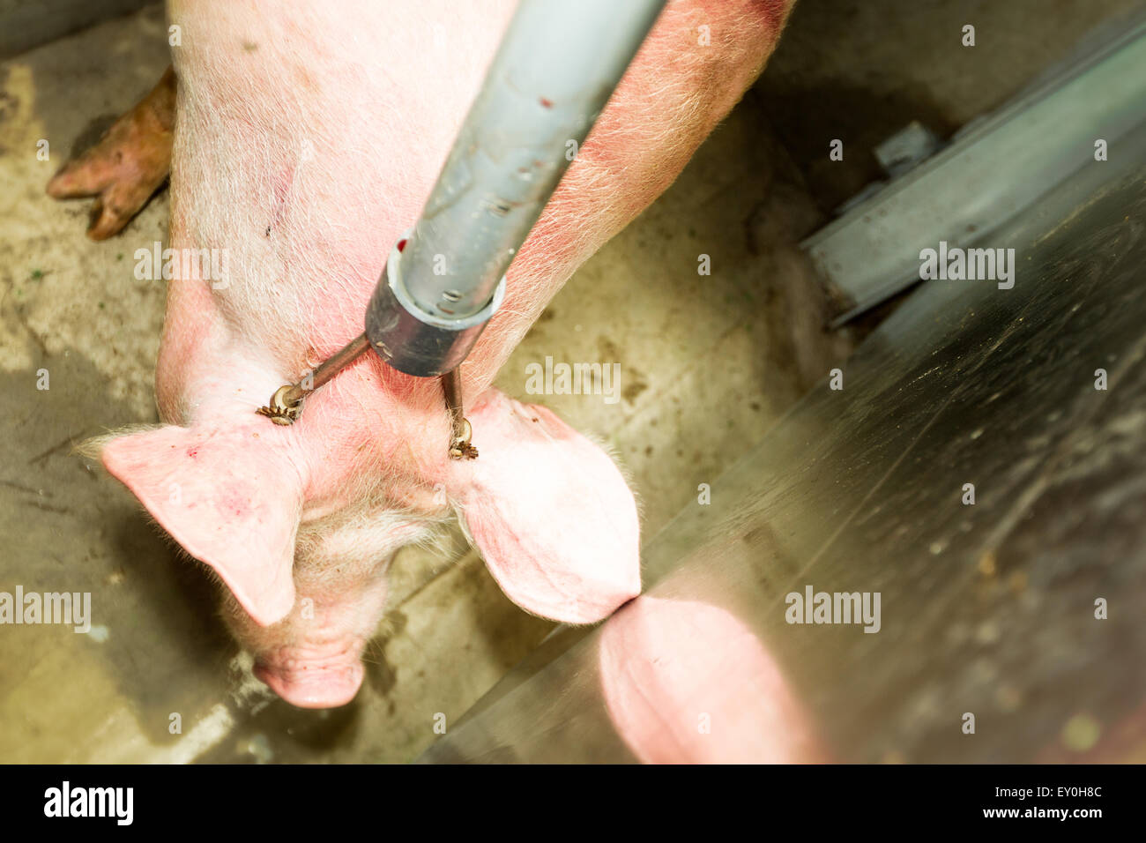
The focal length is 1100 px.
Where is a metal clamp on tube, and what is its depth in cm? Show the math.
Location: (420, 326)
Opposite edges: (370, 298), (469, 350)
Span in pixels = √((469 − 370)² + (350 − 298)²) = 112 px
True span ≈ 5.5 cm
Depth = focal length × true span ÷ span in pixels = 1100 × 5.5 ÷ 112 = 54.0 cm
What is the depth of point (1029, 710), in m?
0.405
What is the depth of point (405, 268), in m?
0.521
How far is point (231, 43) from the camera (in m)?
0.689
